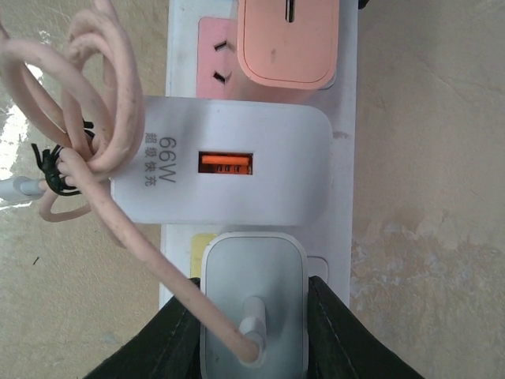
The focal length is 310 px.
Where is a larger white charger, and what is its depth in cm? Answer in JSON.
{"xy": [163, 187], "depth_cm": 7.6}
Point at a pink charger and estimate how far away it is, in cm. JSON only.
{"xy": [281, 58], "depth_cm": 8.0}
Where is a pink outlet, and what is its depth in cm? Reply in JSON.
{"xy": [213, 29], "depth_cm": 11.8}
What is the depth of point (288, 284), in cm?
8.7
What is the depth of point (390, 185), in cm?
20.5
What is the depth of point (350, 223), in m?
0.131
